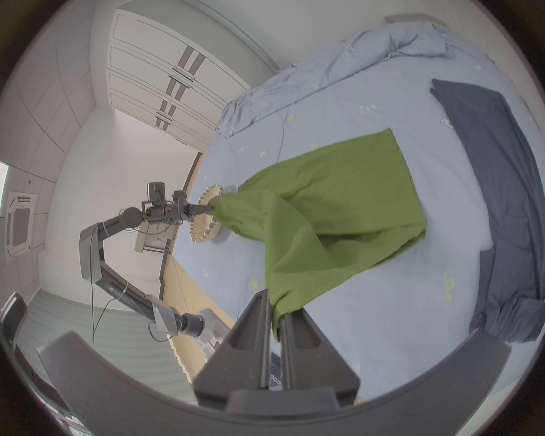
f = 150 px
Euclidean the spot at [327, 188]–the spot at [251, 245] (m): 0.297
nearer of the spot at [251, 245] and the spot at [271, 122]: spot at [251, 245]
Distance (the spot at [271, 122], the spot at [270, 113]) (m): 0.079
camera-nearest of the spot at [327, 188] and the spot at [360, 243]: spot at [360, 243]
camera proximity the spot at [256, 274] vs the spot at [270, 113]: spot at [256, 274]
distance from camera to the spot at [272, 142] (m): 0.573
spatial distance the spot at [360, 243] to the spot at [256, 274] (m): 0.303
